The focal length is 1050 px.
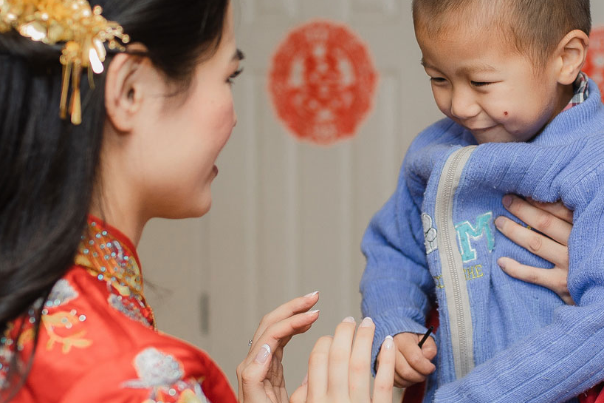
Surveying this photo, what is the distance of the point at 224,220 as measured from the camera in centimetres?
342

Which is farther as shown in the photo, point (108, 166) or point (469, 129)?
point (469, 129)

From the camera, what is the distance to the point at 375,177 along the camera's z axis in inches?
127

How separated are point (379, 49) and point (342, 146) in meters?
0.32

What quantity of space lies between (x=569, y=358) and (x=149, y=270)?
7.88ft

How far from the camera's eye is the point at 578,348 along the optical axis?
4.41 feet

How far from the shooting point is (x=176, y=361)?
3.48 ft

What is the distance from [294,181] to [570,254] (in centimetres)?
196

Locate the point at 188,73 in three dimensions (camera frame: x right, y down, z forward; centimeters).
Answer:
(-12, -14, 117)

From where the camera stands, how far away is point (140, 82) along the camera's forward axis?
1.15 meters

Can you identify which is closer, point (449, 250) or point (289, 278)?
point (449, 250)

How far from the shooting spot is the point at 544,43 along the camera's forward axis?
152 cm

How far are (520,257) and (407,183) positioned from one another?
0.26m

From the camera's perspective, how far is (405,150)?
3.25 metres

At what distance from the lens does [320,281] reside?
330cm

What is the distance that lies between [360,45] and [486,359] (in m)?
1.84

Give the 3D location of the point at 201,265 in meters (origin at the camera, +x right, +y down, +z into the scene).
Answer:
(-0.32, 0.21, 3.47)

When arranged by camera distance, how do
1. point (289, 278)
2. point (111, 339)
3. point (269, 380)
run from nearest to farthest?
point (111, 339)
point (269, 380)
point (289, 278)

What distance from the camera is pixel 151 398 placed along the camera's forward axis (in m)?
1.03

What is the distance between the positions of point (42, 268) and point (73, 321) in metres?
0.06

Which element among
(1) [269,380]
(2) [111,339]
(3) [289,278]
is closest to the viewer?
(2) [111,339]

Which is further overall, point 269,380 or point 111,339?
point 269,380

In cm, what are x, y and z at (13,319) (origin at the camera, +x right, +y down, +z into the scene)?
(-28, 12, 107)
